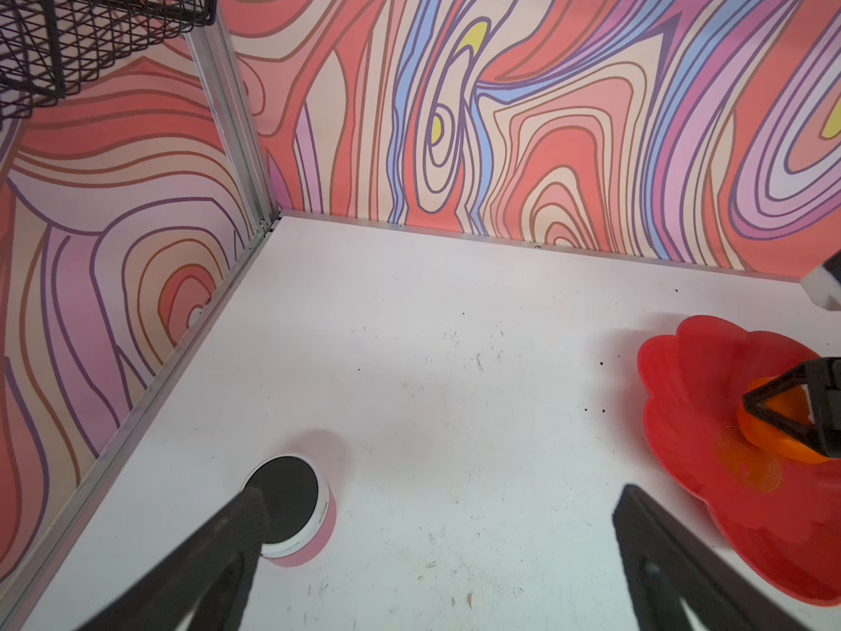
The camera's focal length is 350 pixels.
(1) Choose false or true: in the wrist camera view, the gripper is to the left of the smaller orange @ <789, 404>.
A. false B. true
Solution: B
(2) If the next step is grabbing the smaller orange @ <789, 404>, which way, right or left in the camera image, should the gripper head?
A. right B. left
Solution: A
